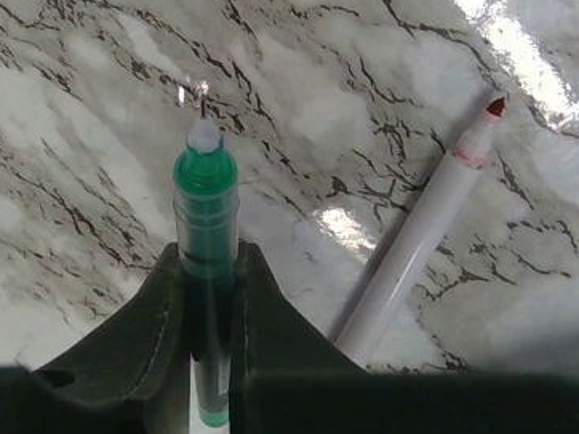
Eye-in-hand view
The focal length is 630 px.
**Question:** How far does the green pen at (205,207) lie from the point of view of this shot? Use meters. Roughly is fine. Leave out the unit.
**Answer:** 0.09

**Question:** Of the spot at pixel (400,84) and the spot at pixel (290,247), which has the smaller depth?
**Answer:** spot at pixel (400,84)

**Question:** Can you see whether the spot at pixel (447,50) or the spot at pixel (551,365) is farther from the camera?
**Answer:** spot at pixel (551,365)

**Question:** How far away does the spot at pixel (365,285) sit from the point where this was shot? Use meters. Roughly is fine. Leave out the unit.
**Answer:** 0.17

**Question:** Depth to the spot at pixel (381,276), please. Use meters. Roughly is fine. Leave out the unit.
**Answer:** 0.16

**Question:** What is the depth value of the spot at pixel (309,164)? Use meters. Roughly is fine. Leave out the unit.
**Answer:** 0.15

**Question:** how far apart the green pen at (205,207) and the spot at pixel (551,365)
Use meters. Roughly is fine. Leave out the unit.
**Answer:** 0.13

